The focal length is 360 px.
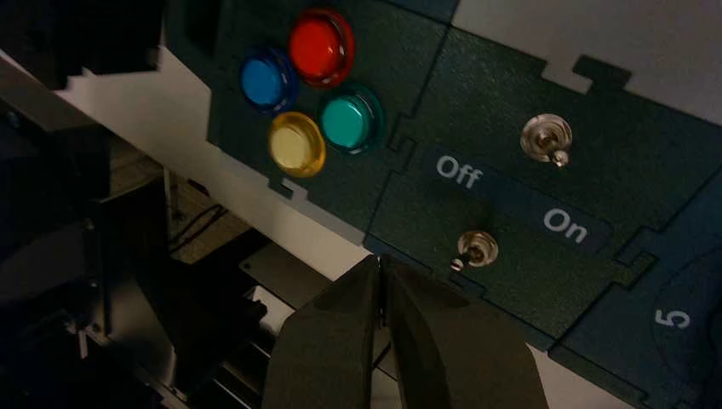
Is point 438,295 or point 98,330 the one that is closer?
point 438,295

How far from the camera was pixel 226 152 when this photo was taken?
0.21m

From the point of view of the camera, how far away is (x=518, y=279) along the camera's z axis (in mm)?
158

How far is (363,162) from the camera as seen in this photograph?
0.17 m

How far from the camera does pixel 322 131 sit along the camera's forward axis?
173 millimetres

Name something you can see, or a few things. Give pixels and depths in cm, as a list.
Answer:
- bottom switch (477, 250): 15.7 cm
- twin toggle (547, 138): 13.3 cm

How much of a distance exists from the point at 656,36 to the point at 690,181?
49 millimetres

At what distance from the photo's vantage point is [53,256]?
243 mm

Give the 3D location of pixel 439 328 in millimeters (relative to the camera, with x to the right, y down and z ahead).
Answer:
(18, 26, 78)

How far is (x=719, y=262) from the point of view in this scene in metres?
0.12

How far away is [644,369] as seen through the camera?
147 millimetres

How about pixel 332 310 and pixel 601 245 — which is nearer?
pixel 332 310

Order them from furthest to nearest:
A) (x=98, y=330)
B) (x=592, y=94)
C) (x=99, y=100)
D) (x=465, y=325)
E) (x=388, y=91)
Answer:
1. (x=99, y=100)
2. (x=98, y=330)
3. (x=388, y=91)
4. (x=592, y=94)
5. (x=465, y=325)

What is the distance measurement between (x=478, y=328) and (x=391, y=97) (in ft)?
0.35

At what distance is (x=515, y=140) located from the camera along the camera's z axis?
5.46 inches

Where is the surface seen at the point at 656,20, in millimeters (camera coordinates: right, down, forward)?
(92, -57, 109)

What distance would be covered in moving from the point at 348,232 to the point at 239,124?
8.4 centimetres

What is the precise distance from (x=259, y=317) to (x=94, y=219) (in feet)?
0.65
